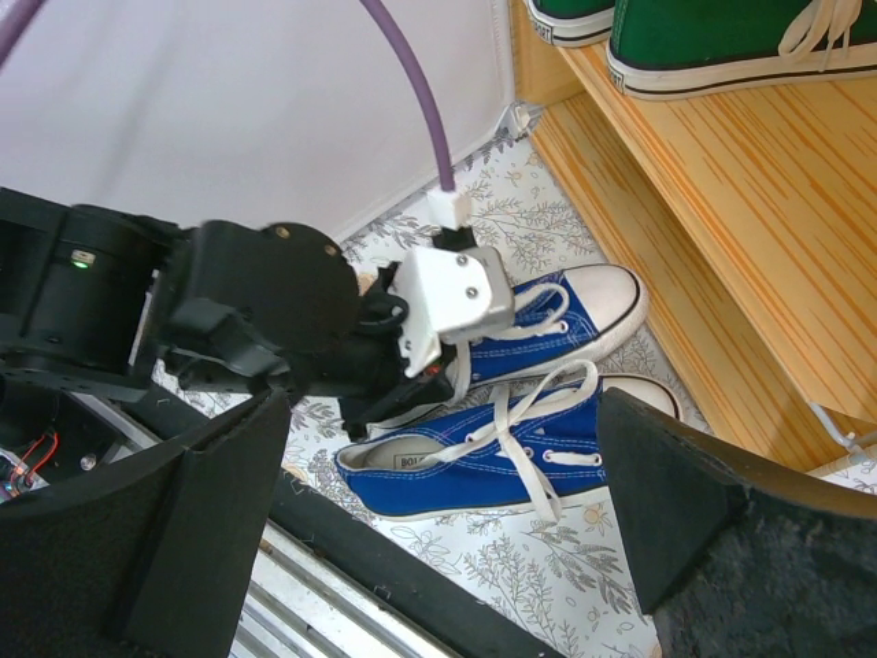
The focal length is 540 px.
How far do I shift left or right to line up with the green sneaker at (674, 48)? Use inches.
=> Estimate: 5.5 inches to the right.
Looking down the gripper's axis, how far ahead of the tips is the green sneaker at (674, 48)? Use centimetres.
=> 26.1 centimetres ahead.
